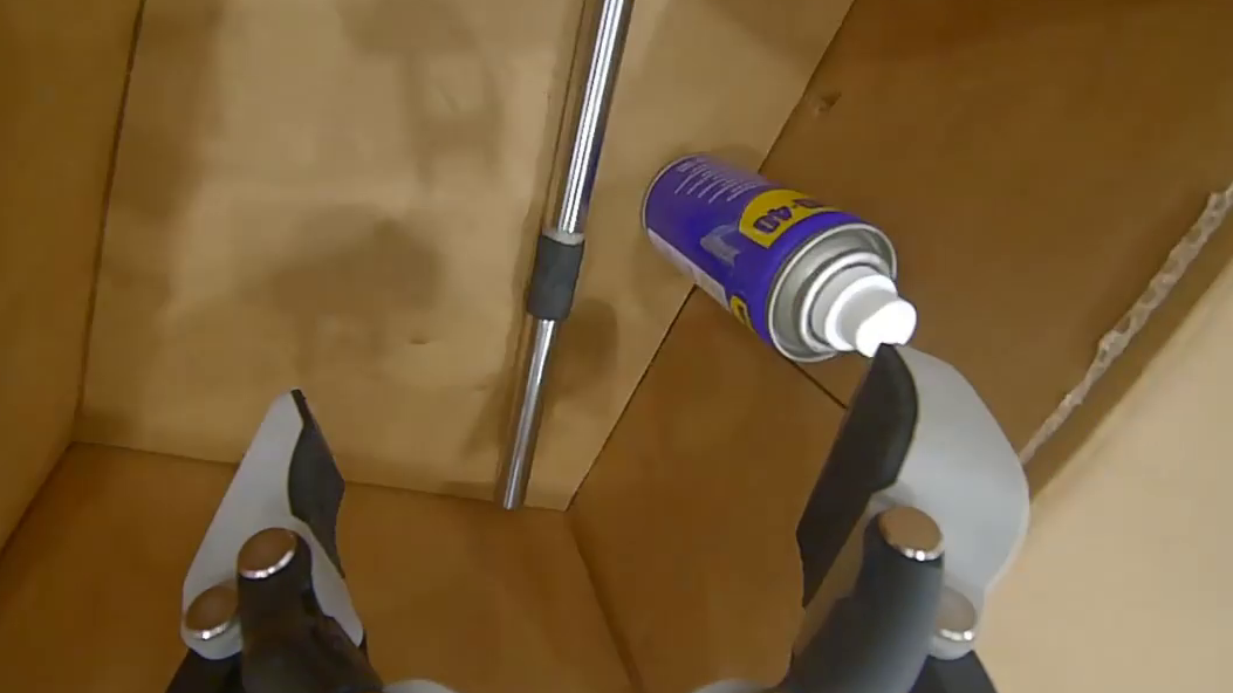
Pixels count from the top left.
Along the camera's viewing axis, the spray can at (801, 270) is 0.16 m out.
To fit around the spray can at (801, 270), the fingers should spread 0.04 m.
